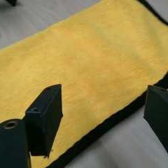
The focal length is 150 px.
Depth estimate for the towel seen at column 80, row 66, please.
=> That's 0.210 m.
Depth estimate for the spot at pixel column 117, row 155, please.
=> That's 0.147 m.
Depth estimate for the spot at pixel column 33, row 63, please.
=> That's 0.226 m.
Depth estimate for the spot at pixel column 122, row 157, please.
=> That's 0.145 m.
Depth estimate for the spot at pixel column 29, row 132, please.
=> That's 0.070 m.
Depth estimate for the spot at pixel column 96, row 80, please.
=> That's 0.192 m.
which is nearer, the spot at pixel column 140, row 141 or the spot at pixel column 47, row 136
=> The spot at pixel column 47, row 136 is closer.
